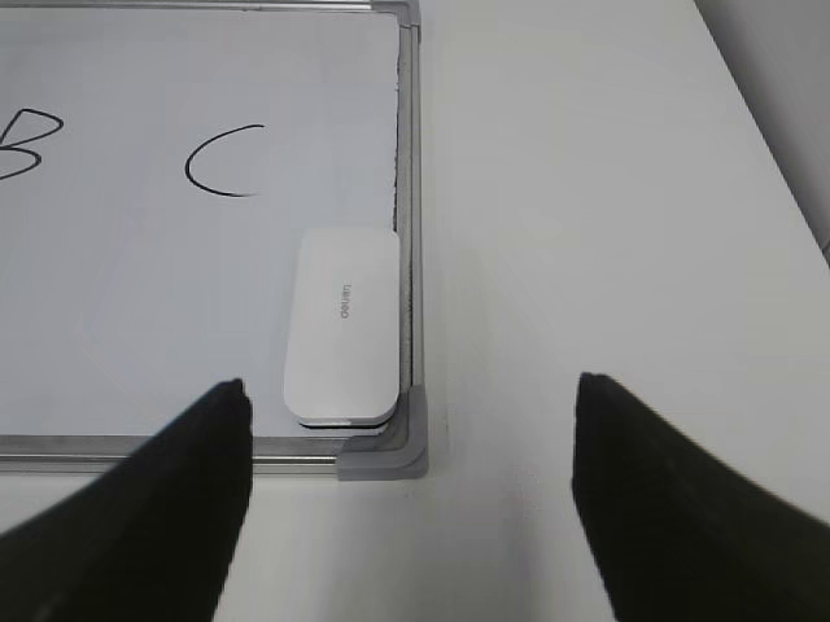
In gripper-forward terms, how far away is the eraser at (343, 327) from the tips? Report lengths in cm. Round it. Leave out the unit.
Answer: 22
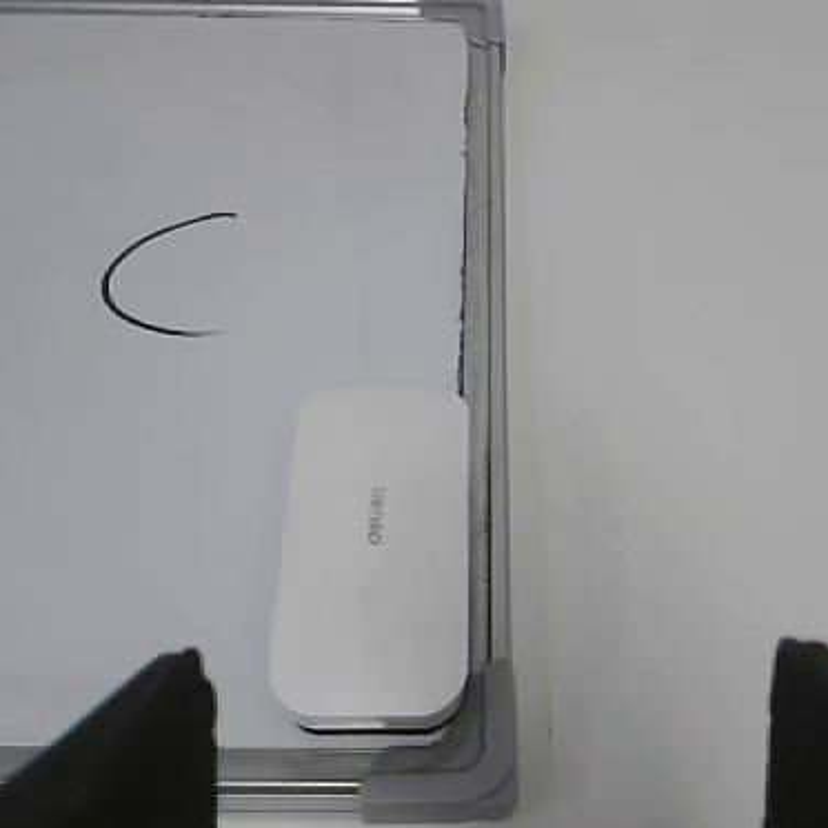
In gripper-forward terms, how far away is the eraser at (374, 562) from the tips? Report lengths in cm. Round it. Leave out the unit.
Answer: 21
